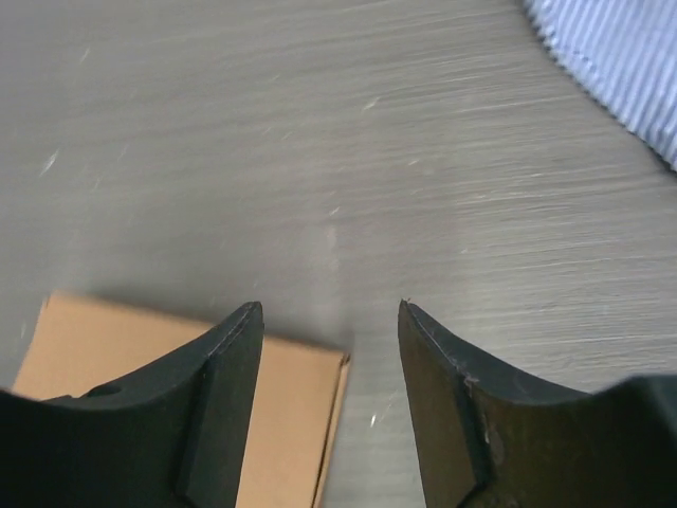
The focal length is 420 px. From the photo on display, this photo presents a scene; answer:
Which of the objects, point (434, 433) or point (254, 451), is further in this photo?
point (254, 451)

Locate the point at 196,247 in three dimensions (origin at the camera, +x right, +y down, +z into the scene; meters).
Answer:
(-0.134, -0.012, 0.408)

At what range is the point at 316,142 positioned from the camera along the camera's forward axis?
16.02 inches

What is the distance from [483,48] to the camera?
0.400 meters

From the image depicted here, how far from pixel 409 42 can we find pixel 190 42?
228mm

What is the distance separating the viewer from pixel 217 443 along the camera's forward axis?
9.5 centimetres

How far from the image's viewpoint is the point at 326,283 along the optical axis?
0.390 m

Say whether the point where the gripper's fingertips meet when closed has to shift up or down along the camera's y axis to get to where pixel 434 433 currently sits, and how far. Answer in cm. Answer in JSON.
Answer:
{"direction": "down", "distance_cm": 2.4}

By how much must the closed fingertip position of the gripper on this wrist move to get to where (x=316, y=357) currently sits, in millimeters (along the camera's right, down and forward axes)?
(-10, 57, 169)

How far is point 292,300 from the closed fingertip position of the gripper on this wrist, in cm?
24.5

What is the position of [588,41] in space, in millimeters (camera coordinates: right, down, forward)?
(234, -199, 376)

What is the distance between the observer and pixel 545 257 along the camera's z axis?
37.1cm

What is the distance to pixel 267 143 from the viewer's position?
0.413 m

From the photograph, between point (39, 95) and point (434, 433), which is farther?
point (39, 95)

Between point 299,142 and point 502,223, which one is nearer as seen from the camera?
point 502,223

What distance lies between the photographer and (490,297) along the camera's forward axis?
37.2 centimetres

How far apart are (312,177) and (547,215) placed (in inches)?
8.66

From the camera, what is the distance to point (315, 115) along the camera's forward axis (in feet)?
1.346

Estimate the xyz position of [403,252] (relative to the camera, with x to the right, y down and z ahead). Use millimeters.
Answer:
(65, -6, 385)

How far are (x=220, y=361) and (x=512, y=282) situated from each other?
0.332m

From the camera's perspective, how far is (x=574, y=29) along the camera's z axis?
1.245 ft

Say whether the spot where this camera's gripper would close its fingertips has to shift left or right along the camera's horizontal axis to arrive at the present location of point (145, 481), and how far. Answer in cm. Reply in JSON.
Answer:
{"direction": "left", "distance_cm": 2.7}

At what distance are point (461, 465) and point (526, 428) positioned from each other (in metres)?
0.032

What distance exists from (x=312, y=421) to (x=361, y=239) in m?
0.167

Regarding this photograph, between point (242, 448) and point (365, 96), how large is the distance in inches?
14.25

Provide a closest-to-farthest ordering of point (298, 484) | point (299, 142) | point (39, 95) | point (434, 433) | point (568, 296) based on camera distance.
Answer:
point (434, 433) < point (298, 484) < point (568, 296) < point (299, 142) < point (39, 95)

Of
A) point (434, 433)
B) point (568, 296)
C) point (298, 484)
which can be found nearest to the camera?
point (434, 433)
